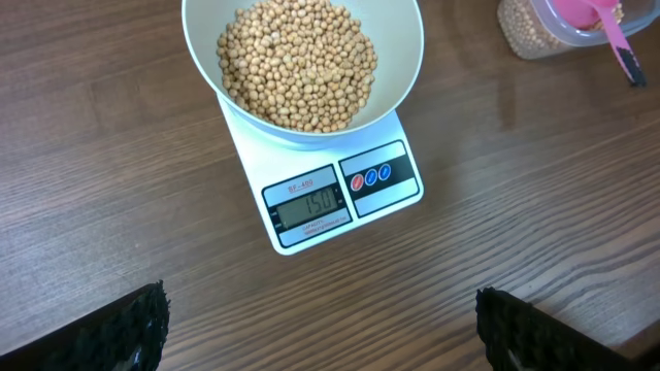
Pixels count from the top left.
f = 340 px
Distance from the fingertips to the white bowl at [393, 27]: 24.7 centimeters.
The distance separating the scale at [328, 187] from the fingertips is 20.7 centimeters.
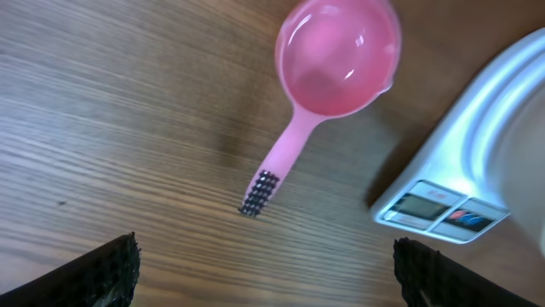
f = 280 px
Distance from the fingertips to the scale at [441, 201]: 23.4 centimeters.
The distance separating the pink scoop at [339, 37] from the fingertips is 14.8 centimeters.
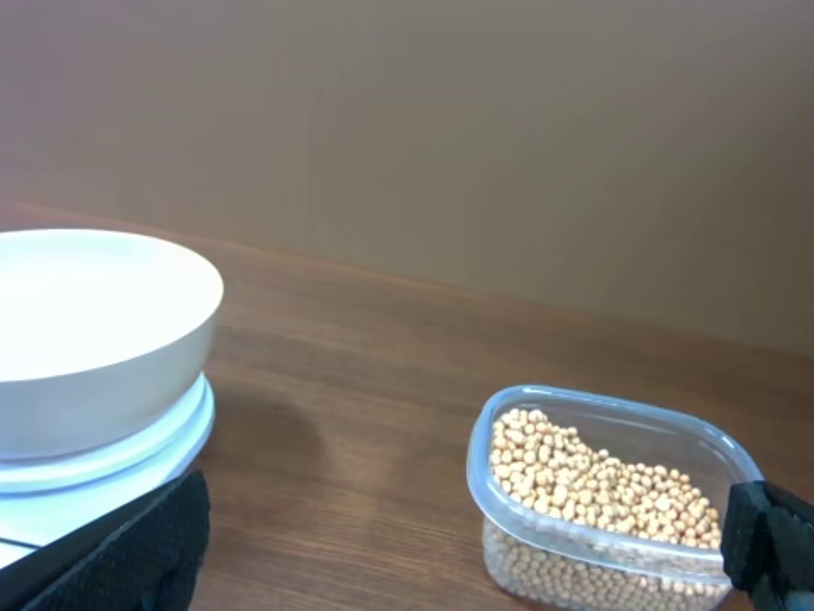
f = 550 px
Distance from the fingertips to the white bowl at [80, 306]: 37.0 centimeters.
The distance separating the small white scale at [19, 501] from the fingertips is 28.2 centimeters.
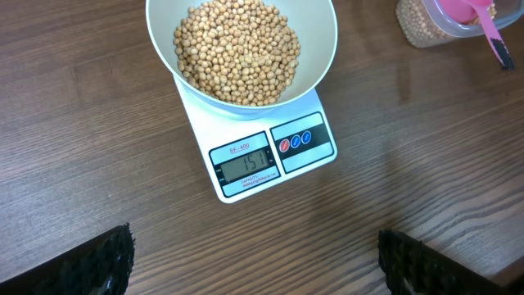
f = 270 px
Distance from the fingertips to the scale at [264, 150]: 20.8 centimeters.
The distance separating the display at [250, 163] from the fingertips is 20.2 centimeters.
